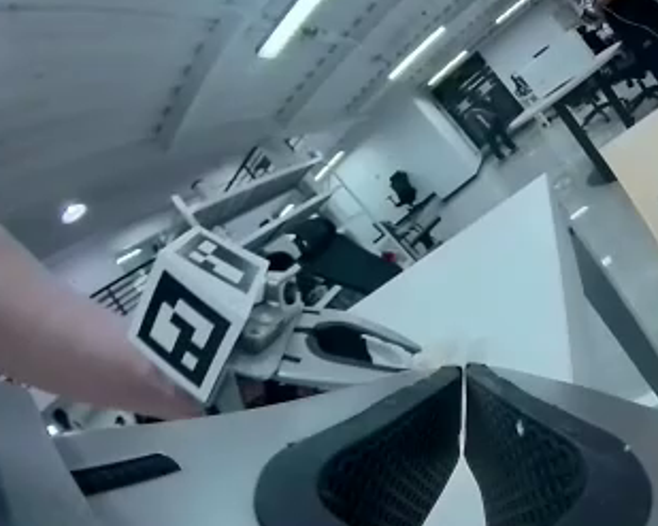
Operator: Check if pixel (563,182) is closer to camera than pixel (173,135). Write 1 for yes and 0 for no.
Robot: 1
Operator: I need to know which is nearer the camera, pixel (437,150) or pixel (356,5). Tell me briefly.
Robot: Of pixel (437,150) and pixel (356,5), nearest the camera position is pixel (356,5).
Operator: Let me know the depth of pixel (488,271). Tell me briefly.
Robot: The camera sees pixel (488,271) at a depth of 0.33 metres.
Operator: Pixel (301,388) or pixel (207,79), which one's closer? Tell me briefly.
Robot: Of pixel (207,79) and pixel (301,388), the one in front from the camera's view is pixel (301,388).
